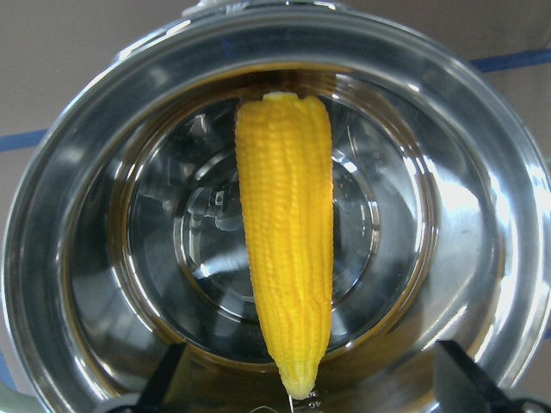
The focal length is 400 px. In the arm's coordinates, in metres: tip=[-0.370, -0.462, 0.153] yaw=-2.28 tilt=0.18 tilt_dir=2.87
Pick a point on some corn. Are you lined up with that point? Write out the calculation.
Corn: at (281, 129)
Spot straight below the gripper: (294, 292)
Error right in the picture ≈ -0.006 m
Error up in the picture ≈ 0.085 m
Picture right, in the arm's axes = (cos(yaw), sin(yaw)) = (cos(-2.28), sin(-2.28)) = (-0.651, -0.759)
Picture up, in the arm's axes = (-sin(yaw), cos(yaw)) = (0.759, -0.651)
Move = error right × picture right + error up × picture up = -0.006 × (-0.651, -0.759) + 0.085 × (0.759, -0.651) = (0.068, -0.051) m
Target = tip + move = (-0.370, -0.462) + (0.068, -0.051) = (-0.302, -0.513) m
Distance to move = √(0.068² + (-0.051)²) = 0.085 m
Lined up (within 0.02 m)? 0.085 ≥ 0.02, so no
